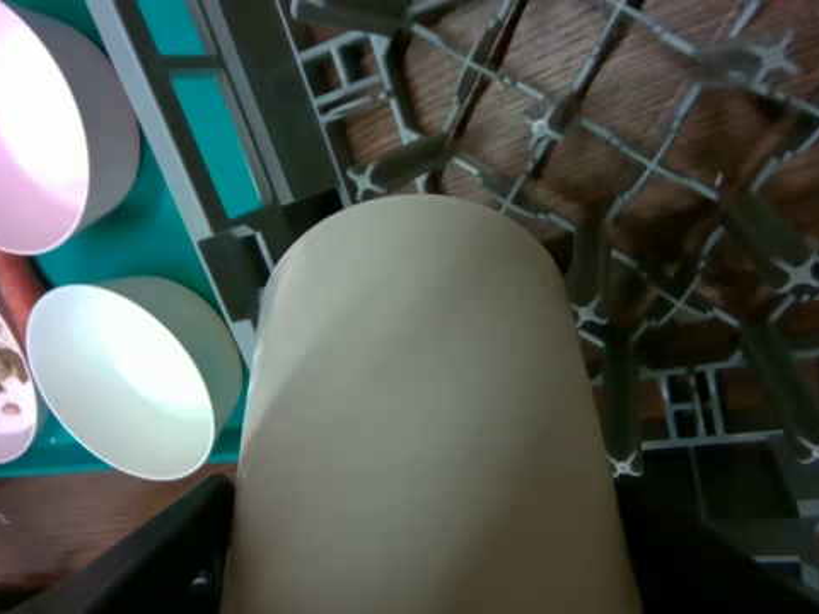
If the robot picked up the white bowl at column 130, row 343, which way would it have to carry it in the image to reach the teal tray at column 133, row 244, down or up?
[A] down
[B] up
B
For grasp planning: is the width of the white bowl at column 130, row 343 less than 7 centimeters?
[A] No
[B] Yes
A
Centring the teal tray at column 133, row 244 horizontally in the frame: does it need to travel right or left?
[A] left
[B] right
B
